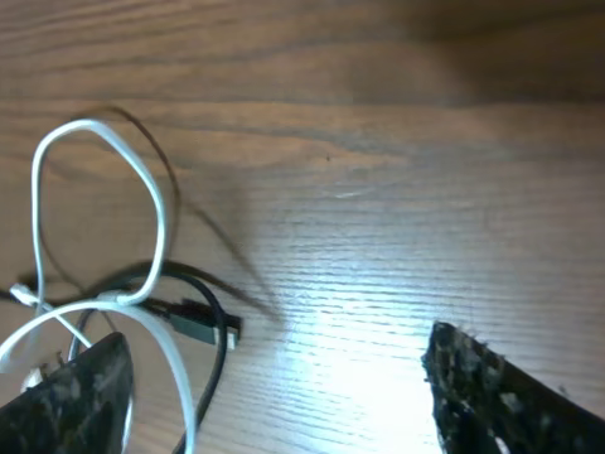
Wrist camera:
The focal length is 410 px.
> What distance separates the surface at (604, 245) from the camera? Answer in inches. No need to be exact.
6 inches, roughly.
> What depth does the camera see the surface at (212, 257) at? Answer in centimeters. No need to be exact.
Depth: 21 centimeters.
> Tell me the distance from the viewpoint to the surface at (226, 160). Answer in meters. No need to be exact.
Somewhere near 0.20 meters.
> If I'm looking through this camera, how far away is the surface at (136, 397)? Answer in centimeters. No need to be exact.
I'd say 25 centimeters.
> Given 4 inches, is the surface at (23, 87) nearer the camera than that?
Nope.
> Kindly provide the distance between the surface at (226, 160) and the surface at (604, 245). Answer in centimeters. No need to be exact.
Roughly 16 centimeters in a straight line.
